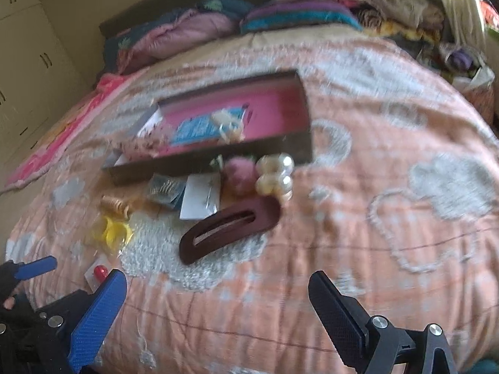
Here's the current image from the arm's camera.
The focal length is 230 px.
Between the box and the pink pom-pom at pixel x=241, y=174, the more distant from the lens is the box.
In real life, the maroon oval hair clip is about 10.4 cm long.
As the crow flies, the box at pixel x=276, y=118 to the pink pom-pom at pixel x=241, y=174 is 14.1 cm.
From the lens, the maroon oval hair clip is about 19.7 cm away.
